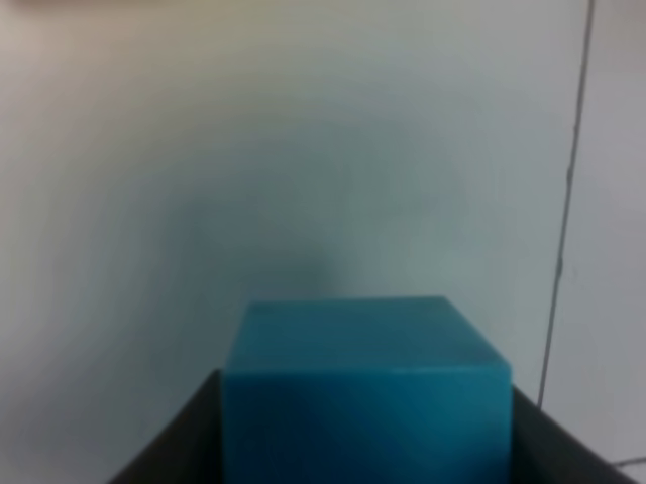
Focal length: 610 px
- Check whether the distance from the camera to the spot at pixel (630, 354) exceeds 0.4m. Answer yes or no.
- no
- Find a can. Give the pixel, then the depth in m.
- There isn't a can in this view.
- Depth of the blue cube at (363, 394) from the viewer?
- Looks like 0.106m.
